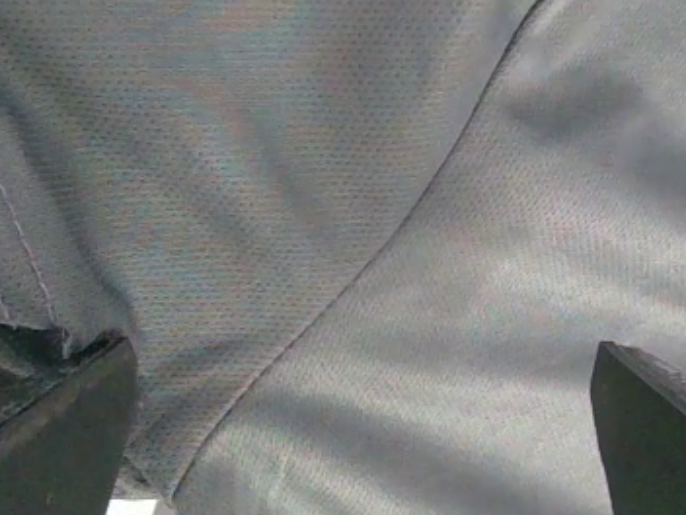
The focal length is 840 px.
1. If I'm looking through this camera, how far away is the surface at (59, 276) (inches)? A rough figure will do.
6 inches
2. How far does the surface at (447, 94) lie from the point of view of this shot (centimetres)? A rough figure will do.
16 centimetres
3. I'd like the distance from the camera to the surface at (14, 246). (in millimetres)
136 millimetres
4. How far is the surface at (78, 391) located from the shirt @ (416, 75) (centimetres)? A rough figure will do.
8 centimetres
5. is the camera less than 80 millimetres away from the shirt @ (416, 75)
no
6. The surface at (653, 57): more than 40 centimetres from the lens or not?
no
